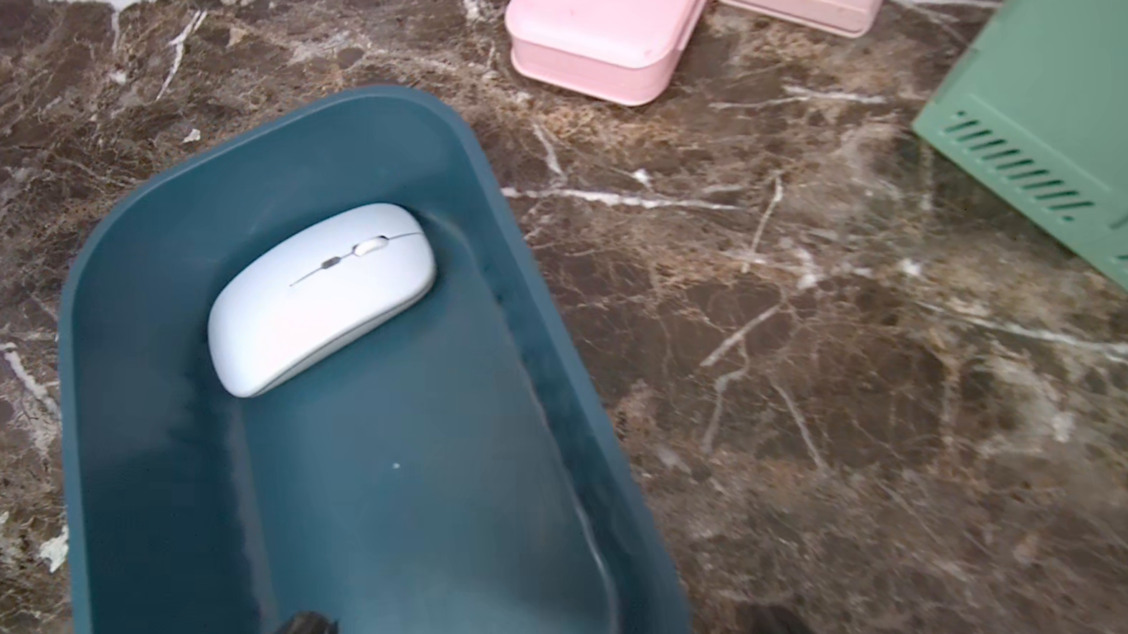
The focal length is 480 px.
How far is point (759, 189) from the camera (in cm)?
23.2
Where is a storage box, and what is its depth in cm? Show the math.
Position in the image: (78, 453)
Edge pixels: (63, 463), (614, 435)
Size in pixels = √((614 − 63)² + (463 − 435)²) = 552 px
Physical size ≈ 18.0 cm
Depth = focal length × physical size / size in pixels = 480 × 18.0 / 552 = 15.7 cm
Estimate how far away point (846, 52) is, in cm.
25.0
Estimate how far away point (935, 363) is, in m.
0.199
